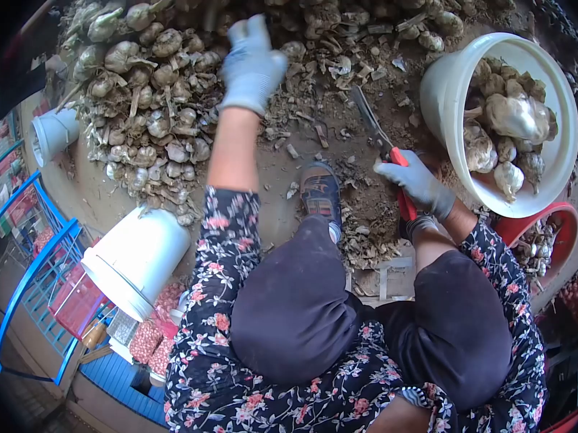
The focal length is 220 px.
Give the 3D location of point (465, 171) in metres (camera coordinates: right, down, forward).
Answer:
(0.203, -0.055, 0.193)

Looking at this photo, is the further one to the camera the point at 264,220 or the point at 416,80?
the point at 264,220

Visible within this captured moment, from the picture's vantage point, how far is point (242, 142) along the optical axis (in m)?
0.257

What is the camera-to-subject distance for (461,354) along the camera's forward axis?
12.4 centimetres

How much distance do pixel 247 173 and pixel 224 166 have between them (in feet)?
0.111

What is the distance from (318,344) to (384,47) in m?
0.474

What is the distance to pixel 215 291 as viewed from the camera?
0.214 metres

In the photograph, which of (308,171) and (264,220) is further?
(264,220)

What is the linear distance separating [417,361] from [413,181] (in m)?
0.229

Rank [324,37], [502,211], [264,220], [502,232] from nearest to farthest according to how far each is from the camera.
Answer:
[502,211] → [324,37] → [502,232] → [264,220]

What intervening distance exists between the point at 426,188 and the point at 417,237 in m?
0.153

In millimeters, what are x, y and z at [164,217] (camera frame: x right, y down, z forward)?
(-441, 2, 698)

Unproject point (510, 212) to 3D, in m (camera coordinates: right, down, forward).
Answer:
(0.304, -0.010, 0.190)

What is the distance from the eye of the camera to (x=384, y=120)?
0.392m

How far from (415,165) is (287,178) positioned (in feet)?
1.061

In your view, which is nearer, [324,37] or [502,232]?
[324,37]

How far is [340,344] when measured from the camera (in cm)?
18.8

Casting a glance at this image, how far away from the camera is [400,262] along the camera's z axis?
582 millimetres

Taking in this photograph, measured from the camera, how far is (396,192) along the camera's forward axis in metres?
0.324

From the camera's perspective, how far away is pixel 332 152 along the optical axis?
18.54 inches

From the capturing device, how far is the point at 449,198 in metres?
0.252

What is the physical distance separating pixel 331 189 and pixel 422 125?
24.6 cm

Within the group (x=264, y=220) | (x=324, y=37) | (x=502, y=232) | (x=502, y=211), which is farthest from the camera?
(x=264, y=220)
